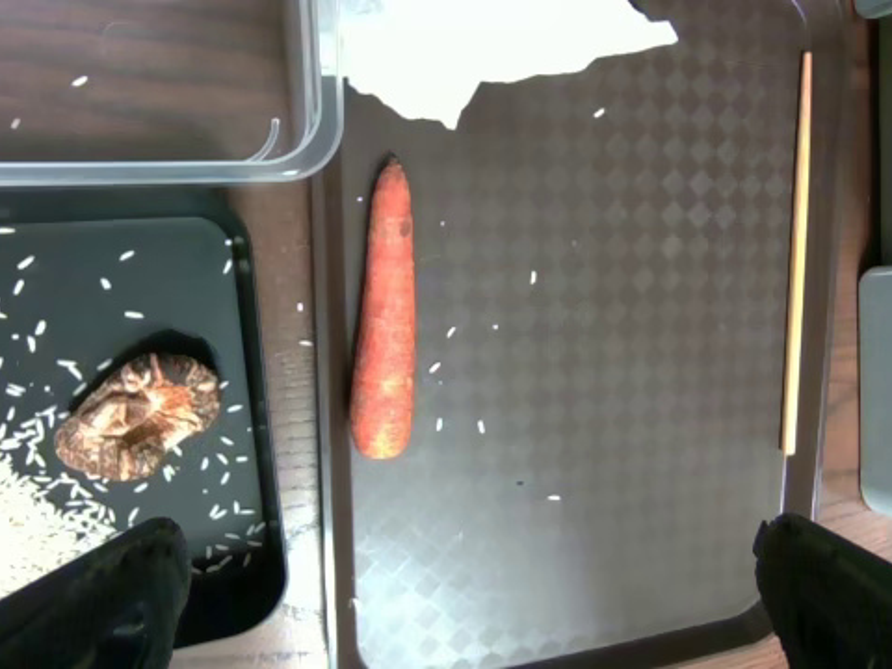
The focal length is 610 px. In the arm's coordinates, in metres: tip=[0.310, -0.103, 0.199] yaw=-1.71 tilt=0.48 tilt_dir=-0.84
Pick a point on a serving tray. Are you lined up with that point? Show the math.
Serving tray: at (656, 372)
Where the gripper would land: (340, 365)
Offset right in the picture ≈ 0.177 m
Offset up in the picture ≈ -0.011 m
Picture right, in the arm's axes = (cos(yaw), sin(yaw)) = (cos(-1.71), sin(-1.71)) = (-0.139, -0.990)
Picture up, in the arm's axes = (-sin(yaw), cos(yaw)) = (0.990, -0.139)
Move = offset right * picture right + offset up * picture up = 0.177 * (-0.139, -0.990) + (-0.011) * (0.990, -0.139) = (-0.035, -0.174) m
New position = tip + move = (0.310, -0.103) + (-0.035, -0.174) = (0.275, -0.277) m
Distance to move = sqrt((-0.035)^2 + (-0.174)^2) = 0.177 m
Lined up (within 0.02 m)? 0.177 >= 0.02, so no
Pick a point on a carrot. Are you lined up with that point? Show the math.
Carrot: at (385, 318)
Where the gripper would land: (340, 365)
Offset right in the picture ≈ 0.019 m
Offset up in the picture ≈ 0.023 m
Picture right, in the arm's axes = (cos(yaw), sin(yaw)) = (cos(-1.71), sin(-1.71)) = (-0.139, -0.990)
Picture up, in the arm's axes = (-sin(yaw), cos(yaw)) = (0.990, -0.139)
Move = offset right * picture right + offset up * picture up = 0.019 * (-0.139, -0.990) + 0.023 * (0.990, -0.139) = (0.020, -0.022) m
New position = tip + move = (0.310, -0.103) + (0.020, -0.022) = (0.330, -0.125) m
Distance to move = sqrt(0.020^2 + (-0.022)^2) = 0.030 m
Lined up (within 0.02 m)? 0.030 >= 0.02, so no
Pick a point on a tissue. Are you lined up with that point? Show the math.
Tissue: at (489, 45)
Where the gripper would land: (340, 365)
Offset right in the picture ≈ 0.063 m
Offset up in the picture ≈ 0.144 m
Picture right, in the arm's axes = (cos(yaw), sin(yaw)) = (cos(-1.71), sin(-1.71)) = (-0.139, -0.990)
Picture up, in the arm's axes = (-sin(yaw), cos(yaw)) = (0.990, -0.139)
Move = offset right * picture right + offset up * picture up = 0.063 * (-0.139, -0.990) + 0.144 * (0.990, -0.139) = (0.134, -0.082) m
New position = tip + move = (0.310, -0.103) + (0.134, -0.082) = (0.444, -0.185) m
Distance to move = sqrt(0.134^2 + (-0.082)^2) = 0.157 m
Lined up (within 0.02 m)? 0.157 >= 0.02, so no
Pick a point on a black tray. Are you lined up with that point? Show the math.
Black tray: at (240, 296)
Where the gripper would land: (340, 365)
Offset right in the picture ≈ -0.044 m
Offset up in the picture ≈ 0.032 m
Picture right, in the arm's axes = (cos(yaw), sin(yaw)) = (cos(-1.71), sin(-1.71)) = (-0.139, -0.990)
Picture up, in the arm's axes = (-sin(yaw), cos(yaw)) = (0.990, -0.139)
Move = offset right * picture right + offset up * picture up = -0.044 * (-0.139, -0.990) + 0.032 * (0.990, -0.139) = (0.038, 0.039) m
New position = tip + move = (0.310, -0.103) + (0.038, 0.039) = (0.348, -0.064) m
Distance to move = sqrt(0.038^2 + 0.039^2) = 0.054 m
Lined up (within 0.02 m)? 0.054 >= 0.02, so no
